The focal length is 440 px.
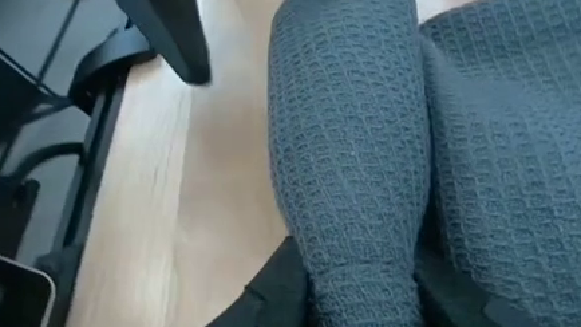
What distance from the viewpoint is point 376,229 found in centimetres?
8.1

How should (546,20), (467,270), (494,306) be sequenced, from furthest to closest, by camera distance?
(546,20) > (467,270) > (494,306)

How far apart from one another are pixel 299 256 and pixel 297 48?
2.01 inches

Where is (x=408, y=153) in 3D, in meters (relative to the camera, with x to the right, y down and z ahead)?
(0.025, -0.002, 0.092)

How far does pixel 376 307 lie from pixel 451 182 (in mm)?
39

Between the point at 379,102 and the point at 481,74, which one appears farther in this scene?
the point at 481,74

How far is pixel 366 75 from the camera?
0.098 meters

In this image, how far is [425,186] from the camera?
0.304ft

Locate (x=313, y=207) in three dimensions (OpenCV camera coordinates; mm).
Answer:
(5, 9, 86)

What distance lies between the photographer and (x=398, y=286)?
2.98 inches

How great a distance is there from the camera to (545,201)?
0.295 ft

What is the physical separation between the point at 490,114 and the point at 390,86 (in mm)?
29

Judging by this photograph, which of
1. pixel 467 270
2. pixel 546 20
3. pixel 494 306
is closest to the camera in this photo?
pixel 494 306

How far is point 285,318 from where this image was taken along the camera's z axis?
65 mm

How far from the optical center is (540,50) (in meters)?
0.121

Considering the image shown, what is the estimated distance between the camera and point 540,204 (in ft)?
0.295

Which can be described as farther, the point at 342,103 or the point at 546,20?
the point at 546,20

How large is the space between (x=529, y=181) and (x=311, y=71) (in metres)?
0.055

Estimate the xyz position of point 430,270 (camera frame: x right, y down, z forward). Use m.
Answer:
(0.028, 0.021, 0.083)

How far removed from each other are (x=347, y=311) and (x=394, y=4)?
0.078m

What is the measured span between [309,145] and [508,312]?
49 millimetres

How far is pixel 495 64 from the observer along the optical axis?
0.405 feet

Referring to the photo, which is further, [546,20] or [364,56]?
[546,20]
